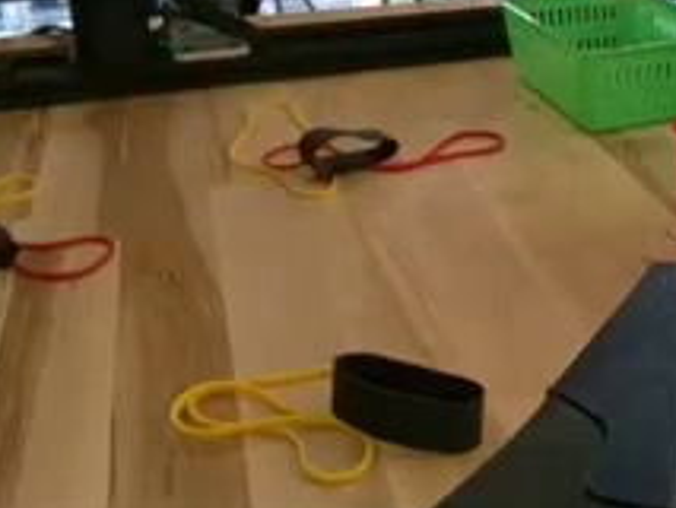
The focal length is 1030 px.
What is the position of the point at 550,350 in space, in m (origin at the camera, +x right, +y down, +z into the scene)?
(0.086, 0.040, 0.418)

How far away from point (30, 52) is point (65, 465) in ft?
1.53

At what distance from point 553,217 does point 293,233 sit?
0.13 m

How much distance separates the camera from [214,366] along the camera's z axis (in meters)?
0.44

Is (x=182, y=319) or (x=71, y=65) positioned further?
(x=71, y=65)

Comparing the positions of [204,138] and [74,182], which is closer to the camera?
[74,182]

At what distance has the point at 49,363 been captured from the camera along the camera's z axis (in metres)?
0.45

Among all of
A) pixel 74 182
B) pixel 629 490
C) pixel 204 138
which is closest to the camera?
pixel 629 490

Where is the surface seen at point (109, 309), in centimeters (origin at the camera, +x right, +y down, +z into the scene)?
(-9.3, 2.2, 48.8)

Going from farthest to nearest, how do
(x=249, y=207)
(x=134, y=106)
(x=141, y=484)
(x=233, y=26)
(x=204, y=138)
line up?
(x=233, y=26) → (x=134, y=106) → (x=204, y=138) → (x=249, y=207) → (x=141, y=484)

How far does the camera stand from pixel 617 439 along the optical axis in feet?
0.21

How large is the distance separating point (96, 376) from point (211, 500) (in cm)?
9.6

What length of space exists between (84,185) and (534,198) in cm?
24.7

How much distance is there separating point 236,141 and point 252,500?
32.6cm

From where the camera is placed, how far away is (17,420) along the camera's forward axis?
42.2cm

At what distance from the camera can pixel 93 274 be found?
1.705 ft

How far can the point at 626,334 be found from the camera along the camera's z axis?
0.264ft

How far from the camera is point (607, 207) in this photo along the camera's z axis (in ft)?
1.73

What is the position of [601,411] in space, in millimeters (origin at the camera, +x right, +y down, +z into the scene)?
(18, 11, 69)

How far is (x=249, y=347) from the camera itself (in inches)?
17.66

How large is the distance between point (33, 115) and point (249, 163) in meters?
0.18

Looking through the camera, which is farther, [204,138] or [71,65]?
[71,65]

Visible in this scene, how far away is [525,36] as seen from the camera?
678mm
